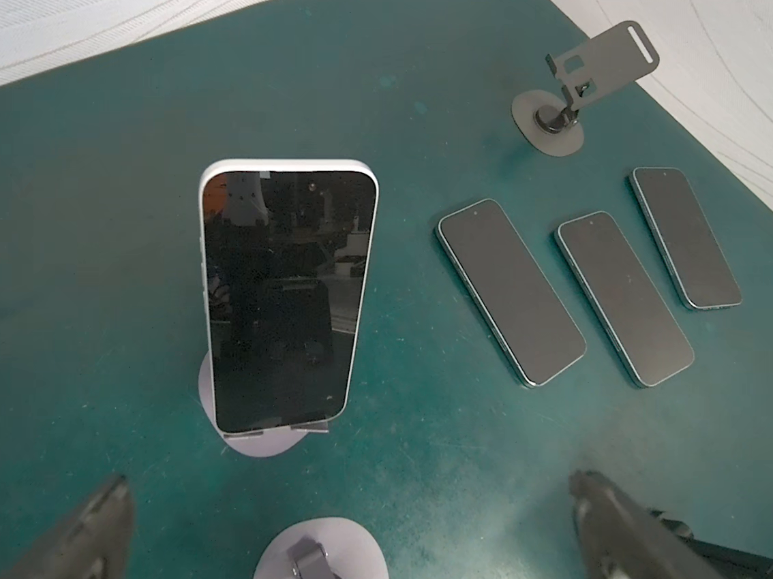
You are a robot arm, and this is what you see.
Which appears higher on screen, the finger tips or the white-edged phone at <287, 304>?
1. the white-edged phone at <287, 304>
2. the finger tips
1.
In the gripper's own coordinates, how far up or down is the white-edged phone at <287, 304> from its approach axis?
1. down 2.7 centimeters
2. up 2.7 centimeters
1.
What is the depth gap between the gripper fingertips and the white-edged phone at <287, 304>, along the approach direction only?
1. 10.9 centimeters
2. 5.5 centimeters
1.
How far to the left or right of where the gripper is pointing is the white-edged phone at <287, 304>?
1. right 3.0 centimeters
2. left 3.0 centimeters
2.
